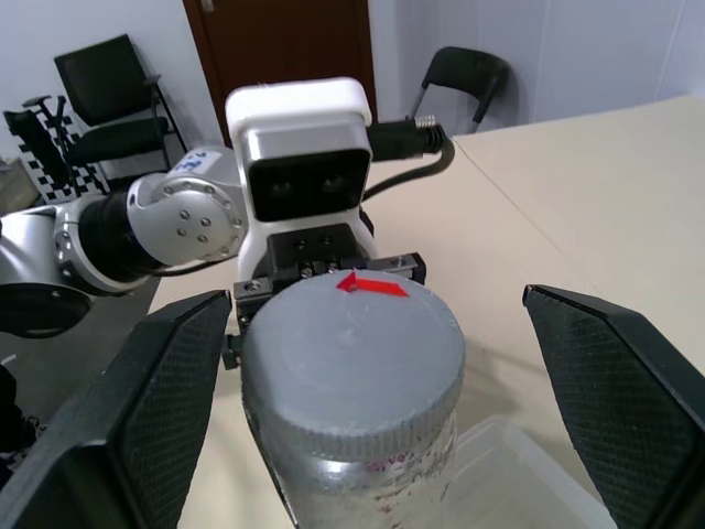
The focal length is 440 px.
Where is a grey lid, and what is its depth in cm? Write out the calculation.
Location: (354, 374)
Edge pixels: (242, 365), (463, 365)
Span in the image = 463 − 242 = 221 px
True span ≈ 4.5 cm
Distance from the camera = focal length × true span / span in the image = 440 × 4.5 / 221 = 9.0 cm
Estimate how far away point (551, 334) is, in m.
0.09
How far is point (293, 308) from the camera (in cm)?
9.9
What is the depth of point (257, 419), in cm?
8.5
